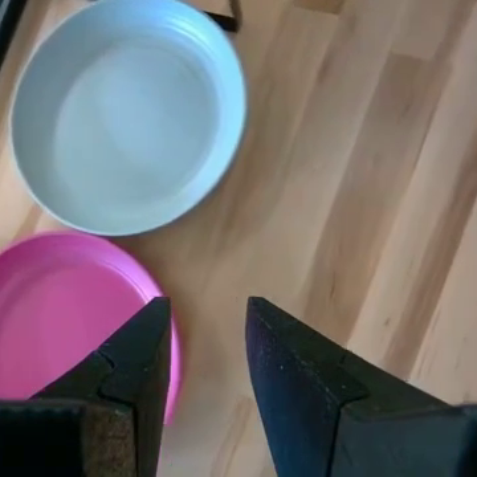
For alignment with the magenta plate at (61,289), would you move the gripper left or right? Answer: Left.
how far do I still have to push forward to be even with the magenta plate Answer: 23 cm.
